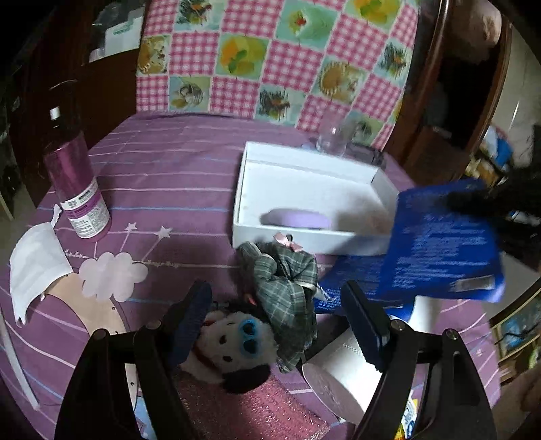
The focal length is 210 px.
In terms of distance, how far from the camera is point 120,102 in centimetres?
41.4

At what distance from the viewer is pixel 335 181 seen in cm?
37.0

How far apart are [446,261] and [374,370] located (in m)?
0.091

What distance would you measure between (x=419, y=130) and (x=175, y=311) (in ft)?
2.514

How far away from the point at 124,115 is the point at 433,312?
812mm

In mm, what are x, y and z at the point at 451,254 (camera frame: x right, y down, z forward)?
(128, 20, 109)

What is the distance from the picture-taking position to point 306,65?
376 mm

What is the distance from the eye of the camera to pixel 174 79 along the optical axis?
39.1cm

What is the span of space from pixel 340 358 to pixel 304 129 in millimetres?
563

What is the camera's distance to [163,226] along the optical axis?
228mm

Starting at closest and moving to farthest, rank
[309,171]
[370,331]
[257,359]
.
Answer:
[370,331]
[257,359]
[309,171]

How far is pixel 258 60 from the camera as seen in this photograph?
1.222ft

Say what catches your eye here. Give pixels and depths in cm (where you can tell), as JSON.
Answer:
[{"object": "white roll", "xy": [342, 372], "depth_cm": 10.2}, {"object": "purple bottle", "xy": [78, 190]}, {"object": "white mask", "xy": [34, 264]}, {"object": "pink glitter pouch", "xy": [254, 406]}, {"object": "green plaid doll", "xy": [287, 281], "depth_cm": 13.6}, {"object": "white box", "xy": [243, 190]}]

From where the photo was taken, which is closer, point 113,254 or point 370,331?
point 370,331

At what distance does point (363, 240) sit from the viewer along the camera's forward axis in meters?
0.227

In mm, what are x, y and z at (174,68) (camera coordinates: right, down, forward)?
(-258, -404, 367)

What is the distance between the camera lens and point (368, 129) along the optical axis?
0.522 m

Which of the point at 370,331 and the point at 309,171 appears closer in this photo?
the point at 370,331
